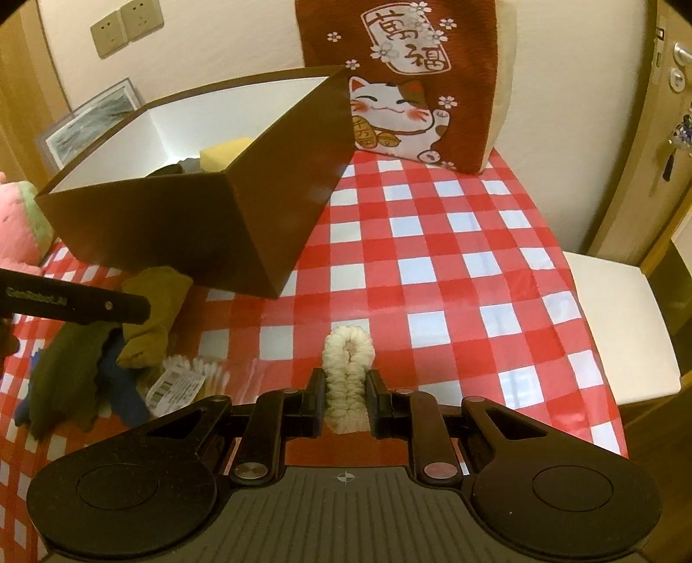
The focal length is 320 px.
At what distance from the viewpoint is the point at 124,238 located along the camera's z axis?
24.9 centimetres

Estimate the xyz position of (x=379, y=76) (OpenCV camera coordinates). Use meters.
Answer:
(0.037, -0.245, 0.294)

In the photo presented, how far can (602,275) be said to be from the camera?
2.036 feet

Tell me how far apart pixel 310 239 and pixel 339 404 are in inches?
7.74

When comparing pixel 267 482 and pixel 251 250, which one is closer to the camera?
pixel 267 482

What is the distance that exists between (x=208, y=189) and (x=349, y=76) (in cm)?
24.9

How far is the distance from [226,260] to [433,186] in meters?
0.229

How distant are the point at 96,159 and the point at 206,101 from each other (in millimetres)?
184

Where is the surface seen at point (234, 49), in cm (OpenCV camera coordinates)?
(-20.1, -45.3, 42.9)

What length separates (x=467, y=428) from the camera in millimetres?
81

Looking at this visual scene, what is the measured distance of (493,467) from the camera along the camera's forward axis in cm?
5.5

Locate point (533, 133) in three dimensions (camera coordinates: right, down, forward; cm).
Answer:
(40.7, -36.0, 54.5)

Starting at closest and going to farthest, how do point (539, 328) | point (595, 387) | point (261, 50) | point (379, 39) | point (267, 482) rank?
1. point (267, 482)
2. point (595, 387)
3. point (539, 328)
4. point (379, 39)
5. point (261, 50)

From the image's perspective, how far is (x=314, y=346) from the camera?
23.1cm

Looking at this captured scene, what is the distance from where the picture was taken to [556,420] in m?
0.167

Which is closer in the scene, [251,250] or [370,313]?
[251,250]

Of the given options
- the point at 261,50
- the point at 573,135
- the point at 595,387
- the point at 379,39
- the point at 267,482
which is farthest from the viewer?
the point at 573,135

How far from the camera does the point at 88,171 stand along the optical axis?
323 mm

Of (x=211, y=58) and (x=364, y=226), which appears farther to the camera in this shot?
(x=211, y=58)

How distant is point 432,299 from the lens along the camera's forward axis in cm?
24.2

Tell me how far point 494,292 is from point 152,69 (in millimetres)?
698

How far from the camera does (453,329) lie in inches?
8.83

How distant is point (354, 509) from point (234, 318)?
0.738 ft
